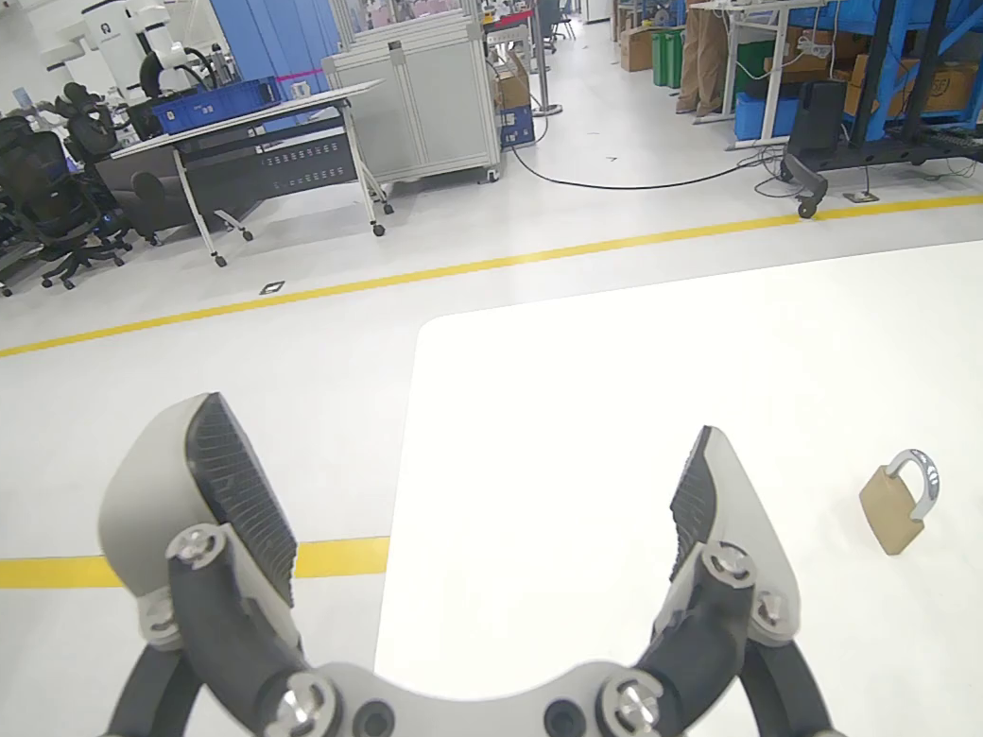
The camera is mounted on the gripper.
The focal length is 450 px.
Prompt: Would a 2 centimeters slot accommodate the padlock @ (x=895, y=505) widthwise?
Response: No.

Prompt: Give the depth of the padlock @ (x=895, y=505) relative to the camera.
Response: Around 256 millimeters.

